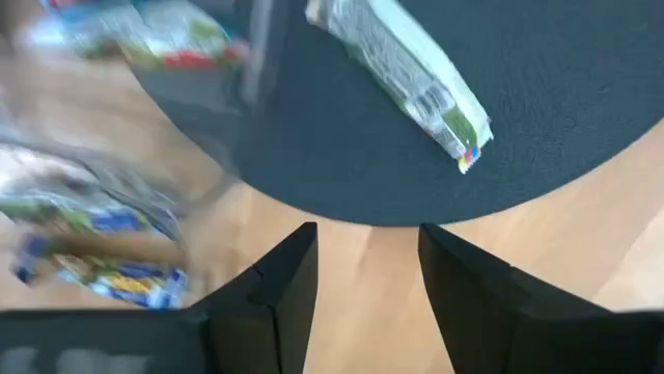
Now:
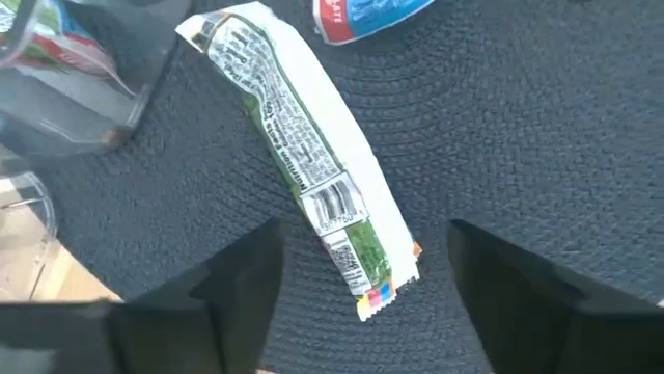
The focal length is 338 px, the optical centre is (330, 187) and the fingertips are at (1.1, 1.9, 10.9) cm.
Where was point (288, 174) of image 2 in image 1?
[392, 91]
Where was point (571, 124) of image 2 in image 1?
out of view
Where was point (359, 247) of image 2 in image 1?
[453, 126]
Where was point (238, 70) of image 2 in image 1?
[346, 28]
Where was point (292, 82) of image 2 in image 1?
[388, 26]
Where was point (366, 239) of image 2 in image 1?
[457, 120]
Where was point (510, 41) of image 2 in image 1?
out of view
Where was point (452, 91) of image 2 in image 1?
out of view
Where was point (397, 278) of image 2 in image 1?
[480, 142]
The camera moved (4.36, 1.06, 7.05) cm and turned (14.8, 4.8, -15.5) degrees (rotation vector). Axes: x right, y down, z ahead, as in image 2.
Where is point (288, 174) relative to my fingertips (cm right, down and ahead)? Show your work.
Same point in image 1: (392, 91)
Lens distortion: small
With the camera's turn undone = (392, 91) rotated by (-14.8, -4.8, 15.5) degrees = (373, 196)
Parallax in x = 373 - 288 = 85 px
Pixels from centre = 373 - 330 = 43 px
Depth = (focal length · move right - pixels from centre · move ahead) / parallax = (338 · 4.36 - 43 · 7.05) / 85 = (1473.68 - 303.15) / 85 = 1170.53 / 85 = 13.8 cm
Right of the camera = (x - centre x) · depth / focal length = (288 - 330) · 13.8 / 338 = -1.7 cm
Down from the camera = (y - centre y) · depth / focal length = (174 - 187) · 13.8 / 338 = -0.5 cm
From the fingertips = (right, down, depth) - fingertips = (-1.7, -0.5, 13.8) - (1.1, 1.9, 10.9) = (-2.8, -2.4, 2.9) cm
If I closed now, would that point be between the fingertips? no
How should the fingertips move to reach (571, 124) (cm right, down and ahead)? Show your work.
Same point in image 1: out of view, so can't triangulate
Estimated depth ≈ 14.4 cm
Right of the camera = (x - centre x) · depth / focal length = (571 - 330) · 14.4 / 338 = 10.3 cm
Down from the camera = (y - centre y) · depth / focal length = (124 - 187) · 14.4 / 338 = -2.7 cm
From the fingertips = (right, down, depth) - fingertips = (10.3, -2.7, 14.4) - (1.1, 1.9, 10.9) = (9.2, -4.6, 3.5) cm
If I closed now, would that point be between the fingertips? no
